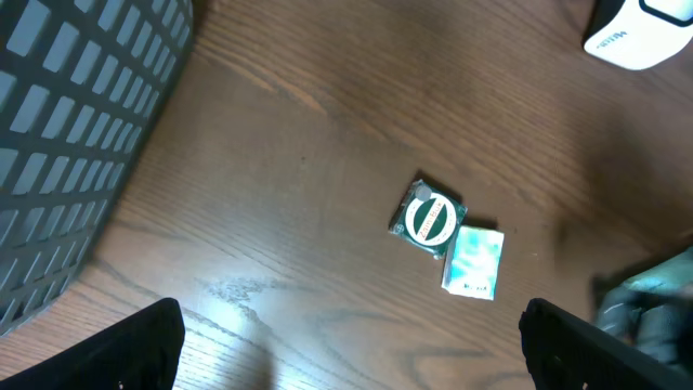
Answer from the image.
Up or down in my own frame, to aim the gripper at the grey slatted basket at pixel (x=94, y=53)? Move up.
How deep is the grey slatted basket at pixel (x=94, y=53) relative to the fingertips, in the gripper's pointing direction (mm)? Around 156 millimetres to go.
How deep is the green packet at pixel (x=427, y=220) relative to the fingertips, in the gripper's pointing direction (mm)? Around 256 millimetres to go.
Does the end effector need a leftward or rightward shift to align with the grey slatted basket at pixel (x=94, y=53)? Going by the photo, left.
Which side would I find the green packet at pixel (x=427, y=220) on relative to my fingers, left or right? Right, that's it.
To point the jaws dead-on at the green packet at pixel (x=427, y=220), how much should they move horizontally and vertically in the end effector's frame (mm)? You'd move 83 millimetres right and 117 millimetres down.
